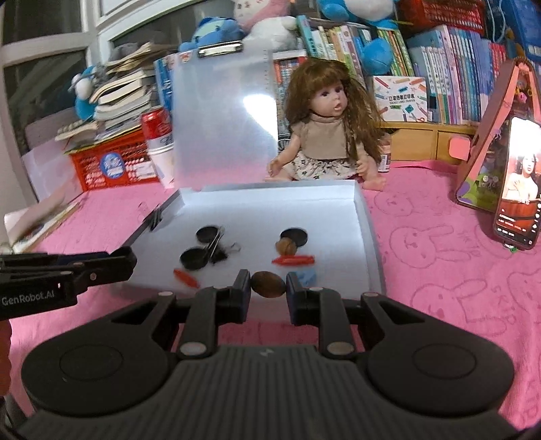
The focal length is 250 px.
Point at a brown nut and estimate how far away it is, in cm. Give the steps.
Location: (286, 246)
Edges: (275, 246), (296, 246)
Apparent size = 296 − 275 = 21 px
Real size ≈ 2.4 cm
Distance = focal length × real size / apparent size = 250 × 2.4 / 21 = 28.6 cm
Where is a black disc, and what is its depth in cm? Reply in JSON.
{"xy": [297, 234], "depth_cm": 30.4}
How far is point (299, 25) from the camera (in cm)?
42.6
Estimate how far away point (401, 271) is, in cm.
23.5
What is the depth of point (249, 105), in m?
0.47
